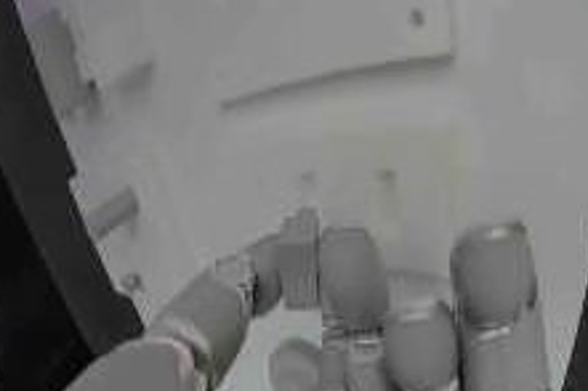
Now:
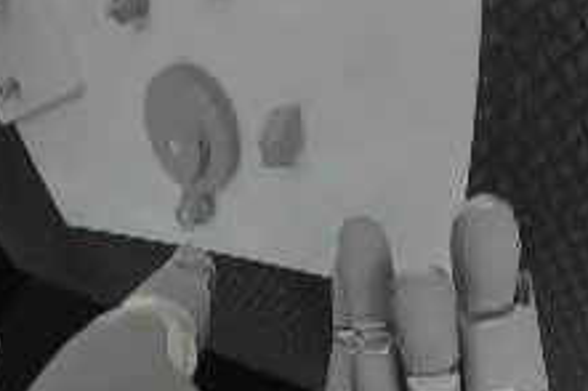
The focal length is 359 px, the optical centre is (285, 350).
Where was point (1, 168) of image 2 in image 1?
[102, 304]
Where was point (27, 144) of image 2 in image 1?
[138, 310]
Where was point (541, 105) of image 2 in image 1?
out of view
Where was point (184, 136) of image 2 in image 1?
out of view
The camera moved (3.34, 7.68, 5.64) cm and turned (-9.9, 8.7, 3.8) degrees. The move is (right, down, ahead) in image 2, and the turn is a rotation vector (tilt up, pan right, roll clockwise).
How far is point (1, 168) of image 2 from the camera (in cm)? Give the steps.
Same point in image 1: (102, 304)
Lens distortion: too large to triangulate
Depth ≈ 34.5 cm
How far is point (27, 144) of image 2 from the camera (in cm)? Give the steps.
Same point in image 1: (138, 310)
Lens distortion: too large to triangulate
Depth ≈ 27.5 cm
